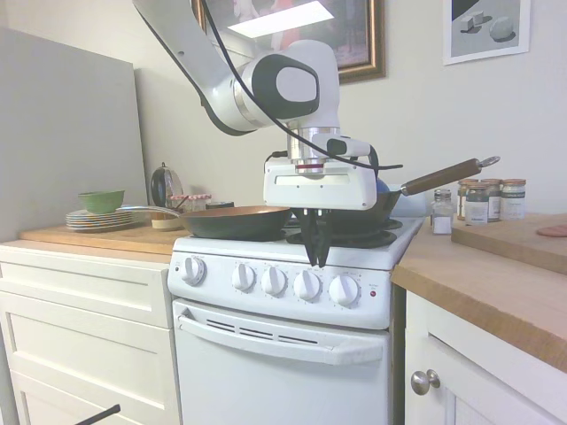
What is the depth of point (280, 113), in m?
0.469
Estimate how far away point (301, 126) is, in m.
0.527
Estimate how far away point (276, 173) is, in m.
0.598
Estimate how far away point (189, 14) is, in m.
0.485
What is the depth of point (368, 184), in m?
0.505
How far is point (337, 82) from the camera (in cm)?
53.2
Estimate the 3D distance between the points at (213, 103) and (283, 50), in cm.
13.1
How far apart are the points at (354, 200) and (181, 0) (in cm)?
35.6
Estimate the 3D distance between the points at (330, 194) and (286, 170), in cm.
9.2
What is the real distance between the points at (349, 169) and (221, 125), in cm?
21.2
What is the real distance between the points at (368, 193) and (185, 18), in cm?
35.3
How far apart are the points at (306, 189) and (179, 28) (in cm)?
29.2
